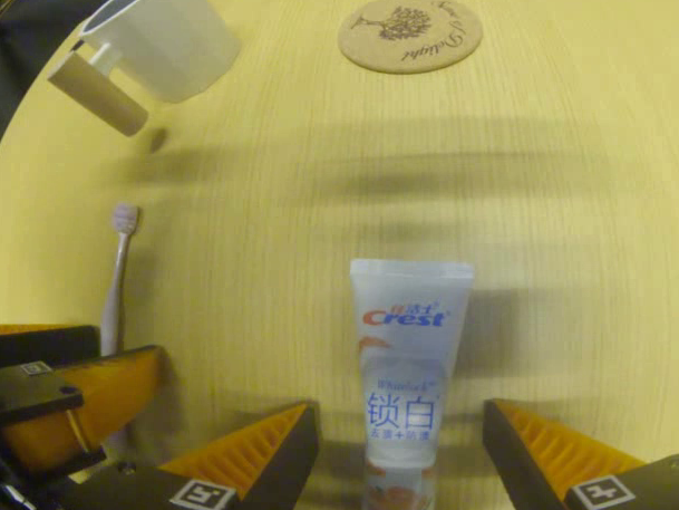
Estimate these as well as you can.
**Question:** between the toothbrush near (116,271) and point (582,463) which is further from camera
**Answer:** The toothbrush near (116,271) is farther.

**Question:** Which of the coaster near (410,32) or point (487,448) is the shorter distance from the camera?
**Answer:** I'd say point (487,448).

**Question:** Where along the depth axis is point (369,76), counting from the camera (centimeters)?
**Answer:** Looks like 18.3cm.

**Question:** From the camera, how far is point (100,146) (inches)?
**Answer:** I'd estimate 9.3in.

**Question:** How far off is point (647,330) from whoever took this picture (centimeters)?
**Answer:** Point (647,330) sits about 11.7cm away.

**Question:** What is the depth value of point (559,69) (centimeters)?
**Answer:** It's 15.7cm away.

